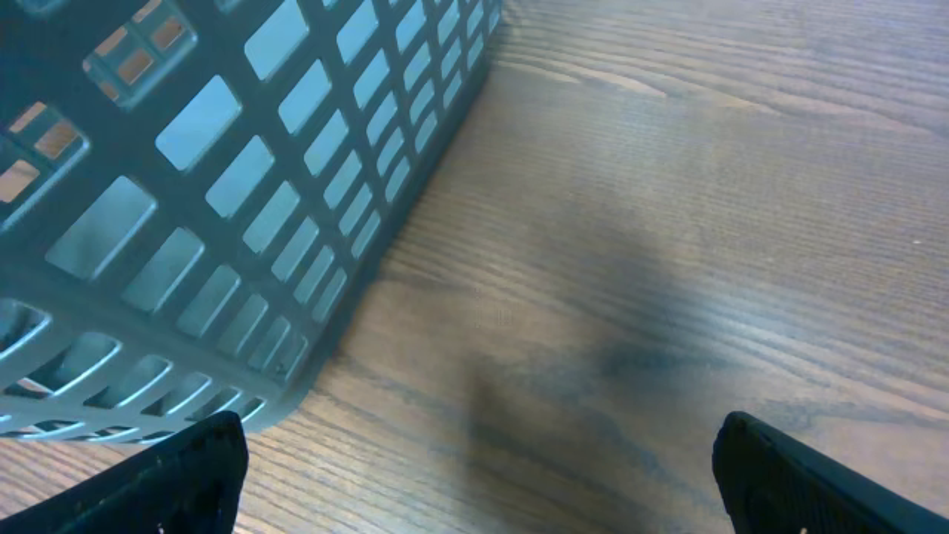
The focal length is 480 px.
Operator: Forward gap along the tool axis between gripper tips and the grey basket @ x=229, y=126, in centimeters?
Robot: approximately 6.8 centimeters
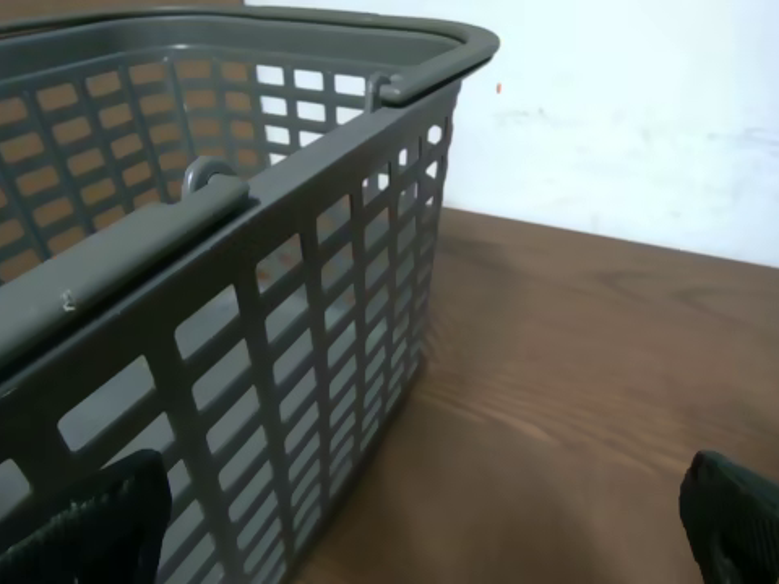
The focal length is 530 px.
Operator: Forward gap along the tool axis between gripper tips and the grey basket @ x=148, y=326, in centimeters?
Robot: approximately 3.2 centimeters
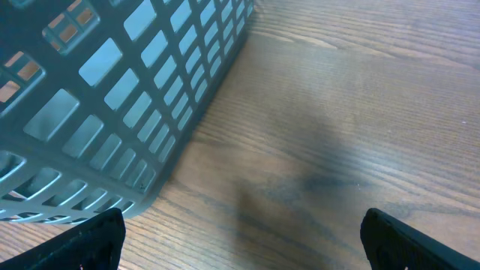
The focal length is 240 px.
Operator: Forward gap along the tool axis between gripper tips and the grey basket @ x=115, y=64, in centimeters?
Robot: approximately 6.8 centimeters
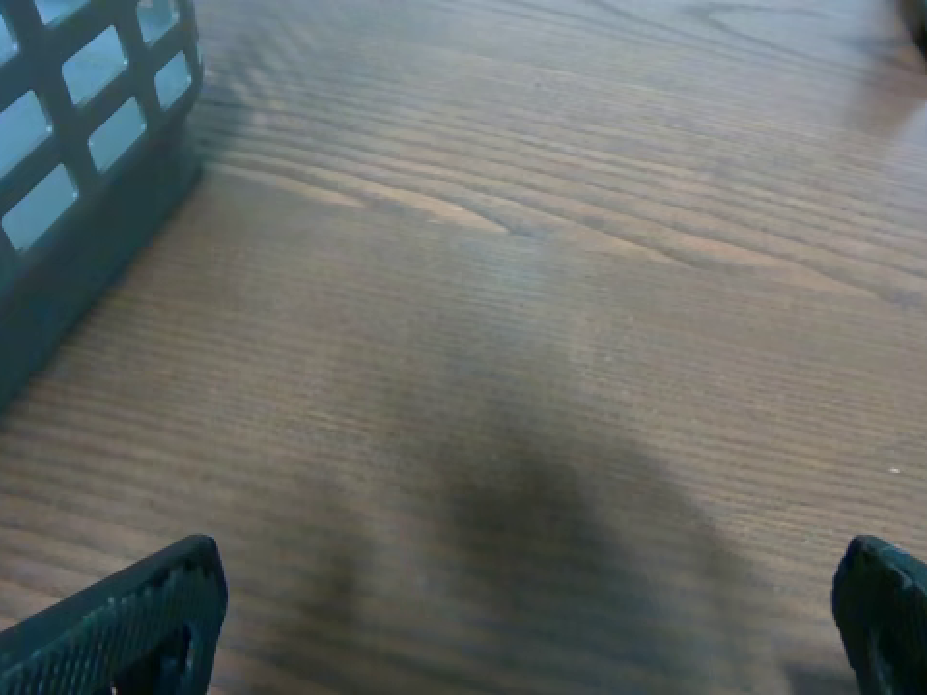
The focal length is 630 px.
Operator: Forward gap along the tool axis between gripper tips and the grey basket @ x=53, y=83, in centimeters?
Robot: approximately 10.1 centimeters
